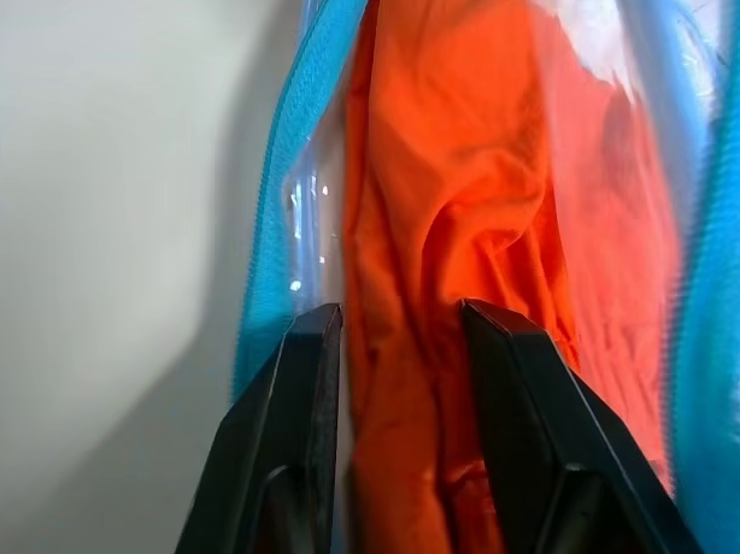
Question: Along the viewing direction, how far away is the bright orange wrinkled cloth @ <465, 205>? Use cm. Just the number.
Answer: 10.6

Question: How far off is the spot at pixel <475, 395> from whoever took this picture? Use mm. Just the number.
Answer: 86

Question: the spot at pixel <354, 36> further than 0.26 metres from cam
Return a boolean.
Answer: False

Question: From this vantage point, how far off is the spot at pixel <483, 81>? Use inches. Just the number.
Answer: 4.6

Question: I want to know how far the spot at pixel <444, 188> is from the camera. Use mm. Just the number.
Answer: 101

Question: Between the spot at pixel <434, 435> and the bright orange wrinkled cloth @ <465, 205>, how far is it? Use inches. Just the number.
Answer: 1.9

